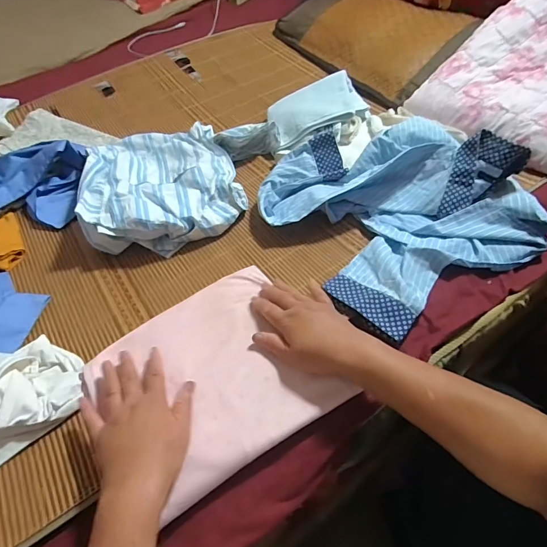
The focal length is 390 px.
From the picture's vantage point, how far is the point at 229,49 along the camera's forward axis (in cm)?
111.3

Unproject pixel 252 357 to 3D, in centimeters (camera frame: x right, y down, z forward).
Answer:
(-2.7, 10.5, 48.9)

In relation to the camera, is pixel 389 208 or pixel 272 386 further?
pixel 389 208

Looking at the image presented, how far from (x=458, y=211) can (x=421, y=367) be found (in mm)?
308

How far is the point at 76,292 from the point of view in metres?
0.607

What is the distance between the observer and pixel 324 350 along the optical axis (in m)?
0.432

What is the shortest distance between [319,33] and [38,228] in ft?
2.948

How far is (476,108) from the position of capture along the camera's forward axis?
736mm

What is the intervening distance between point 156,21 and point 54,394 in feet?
4.562

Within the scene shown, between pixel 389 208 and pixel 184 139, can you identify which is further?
pixel 184 139

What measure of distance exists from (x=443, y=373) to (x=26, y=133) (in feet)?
3.319

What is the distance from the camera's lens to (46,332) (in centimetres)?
55.8

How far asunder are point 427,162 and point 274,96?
51.0cm

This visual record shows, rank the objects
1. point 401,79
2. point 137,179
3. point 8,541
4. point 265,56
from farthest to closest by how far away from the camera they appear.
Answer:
point 265,56 > point 401,79 > point 137,179 > point 8,541

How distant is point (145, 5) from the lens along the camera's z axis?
1.442m

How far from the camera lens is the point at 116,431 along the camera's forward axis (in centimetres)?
39.9

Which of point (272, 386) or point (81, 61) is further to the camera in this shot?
point (81, 61)

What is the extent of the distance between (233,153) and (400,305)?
479 millimetres

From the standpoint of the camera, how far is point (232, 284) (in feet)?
1.906

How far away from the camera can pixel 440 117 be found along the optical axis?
2.534 ft

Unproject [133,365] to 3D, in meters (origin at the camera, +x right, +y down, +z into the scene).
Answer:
(-0.171, 0.113, 0.475)

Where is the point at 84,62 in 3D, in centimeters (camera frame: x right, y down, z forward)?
(-60.2, -67.2, 119.9)

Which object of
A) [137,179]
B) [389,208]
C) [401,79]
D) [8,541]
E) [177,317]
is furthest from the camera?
[401,79]
